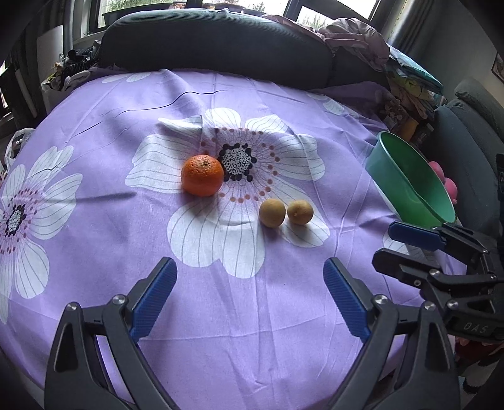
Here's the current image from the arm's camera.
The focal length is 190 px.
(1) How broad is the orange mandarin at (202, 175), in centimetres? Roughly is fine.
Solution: 4cm
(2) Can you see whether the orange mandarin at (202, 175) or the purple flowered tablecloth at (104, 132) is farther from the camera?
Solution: the purple flowered tablecloth
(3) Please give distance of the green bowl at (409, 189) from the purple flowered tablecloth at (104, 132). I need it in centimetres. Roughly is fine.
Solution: 42cm
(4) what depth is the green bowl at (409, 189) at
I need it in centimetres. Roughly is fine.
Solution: 18cm
